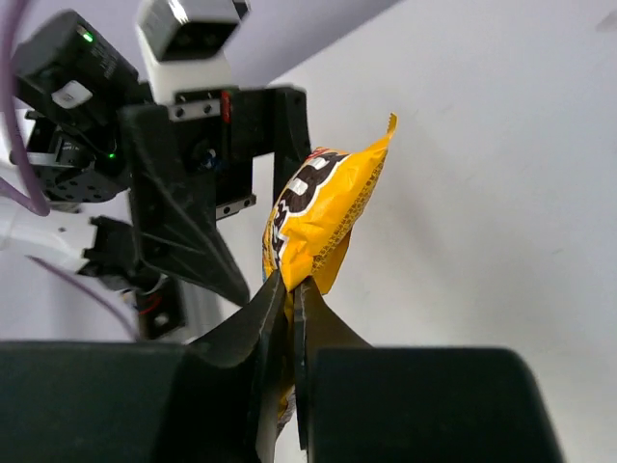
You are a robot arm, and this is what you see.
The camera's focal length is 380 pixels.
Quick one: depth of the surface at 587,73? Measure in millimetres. I'd say 479mm.
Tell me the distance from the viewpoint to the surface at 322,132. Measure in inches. Estimated at 24.1in.
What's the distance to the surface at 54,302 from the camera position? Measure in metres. It's 0.689m away.
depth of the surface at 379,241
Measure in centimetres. The depth is 49.8cm.
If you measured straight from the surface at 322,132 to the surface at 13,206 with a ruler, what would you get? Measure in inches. Estimated: 16.8in.
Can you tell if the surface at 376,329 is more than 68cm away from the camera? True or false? False.
